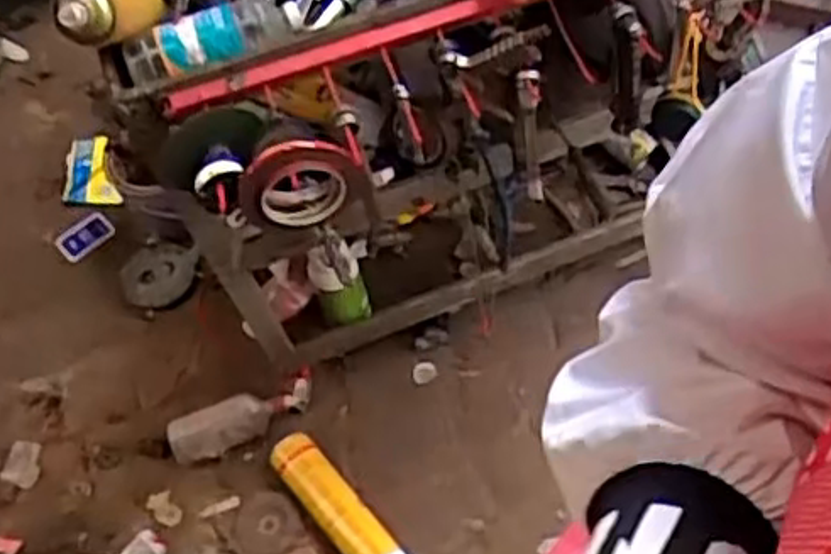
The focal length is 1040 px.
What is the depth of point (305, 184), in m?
0.985
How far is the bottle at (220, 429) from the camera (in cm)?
156.3
